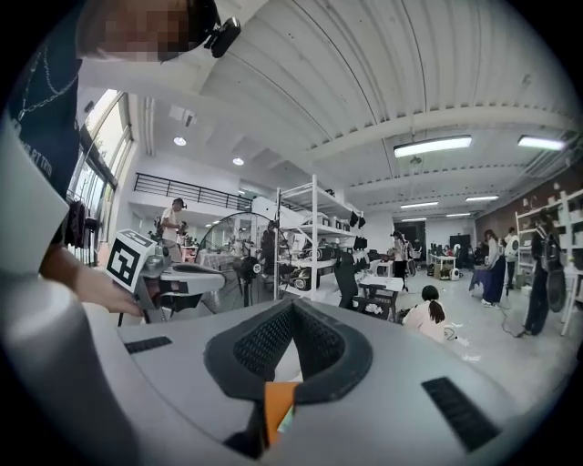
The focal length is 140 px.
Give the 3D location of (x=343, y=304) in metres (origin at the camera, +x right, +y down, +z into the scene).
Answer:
(0.615, 0.883, 1.477)

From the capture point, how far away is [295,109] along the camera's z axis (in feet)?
4.82

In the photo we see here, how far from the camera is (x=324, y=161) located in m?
2.67

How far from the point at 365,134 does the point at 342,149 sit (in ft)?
1.43

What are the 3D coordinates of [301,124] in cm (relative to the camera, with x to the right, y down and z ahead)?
(12.5, -158.1, 172.5)

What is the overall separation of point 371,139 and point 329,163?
3.850 feet

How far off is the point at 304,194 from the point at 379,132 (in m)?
1.44

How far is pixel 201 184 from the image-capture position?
19.590ft

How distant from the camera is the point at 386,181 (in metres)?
3.13

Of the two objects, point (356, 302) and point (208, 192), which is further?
point (208, 192)

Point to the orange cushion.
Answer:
(276, 406)

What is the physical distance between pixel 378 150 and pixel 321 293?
2.63 m

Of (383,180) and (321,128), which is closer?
(321,128)

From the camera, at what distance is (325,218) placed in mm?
1927

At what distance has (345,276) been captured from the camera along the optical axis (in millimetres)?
1639

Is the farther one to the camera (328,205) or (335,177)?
(335,177)

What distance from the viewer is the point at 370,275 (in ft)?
7.38

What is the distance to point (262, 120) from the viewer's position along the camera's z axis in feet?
5.20
